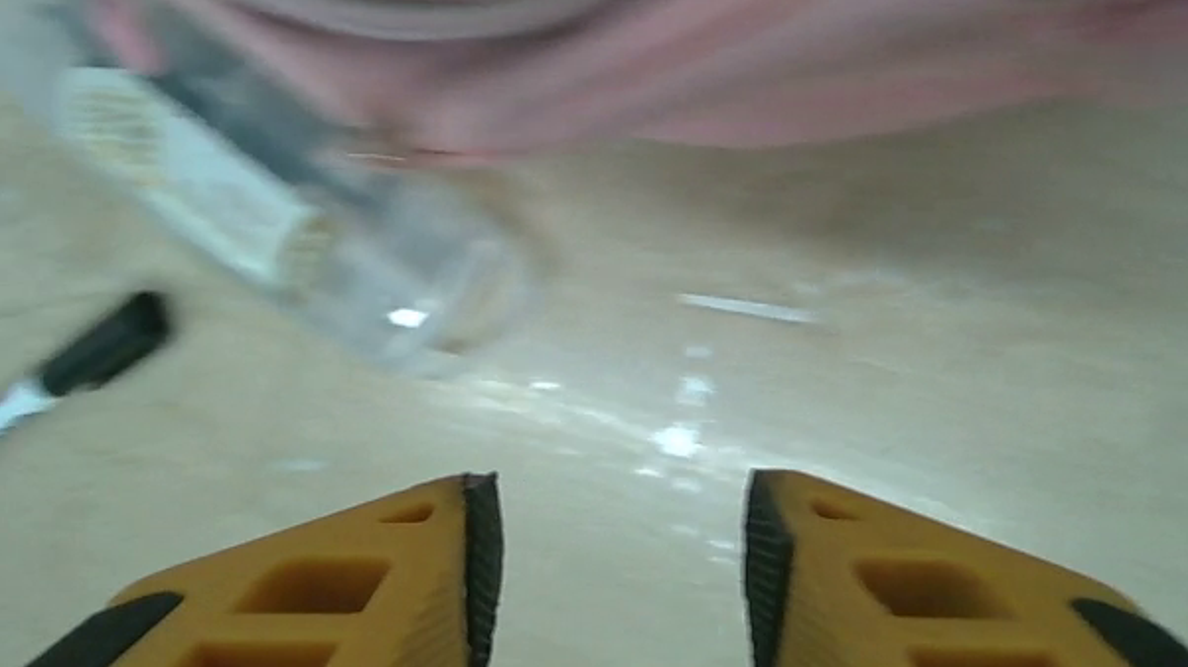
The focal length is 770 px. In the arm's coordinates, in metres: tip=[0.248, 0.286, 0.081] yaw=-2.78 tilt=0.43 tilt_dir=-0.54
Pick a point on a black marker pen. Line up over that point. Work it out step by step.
Black marker pen: at (101, 344)
Spot straight below the gripper: (723, 367)
Error right in the image ≈ -0.158 m
Error up in the image ≈ -0.004 m
Image right, in the arm's axes = (cos(yaw), sin(yaw)) = (cos(-2.78), sin(-2.78)) = (-0.935, -0.354)
Image up, in the arm's axes = (-sin(yaw), cos(yaw)) = (0.354, -0.935)
Move = error right × image right + error up × image up = -0.158 × (-0.935, -0.354) + (-0.004) × (0.354, -0.935) = (0.146, 0.060) m
New position = tip + move = (0.248, 0.286) + (0.146, 0.060) = (0.394, 0.346) m
Distance to move = √(0.146² + 0.060²) = 0.158 m
Already lined up (within 0.02 m)? 0.158 ≥ 0.02, so no
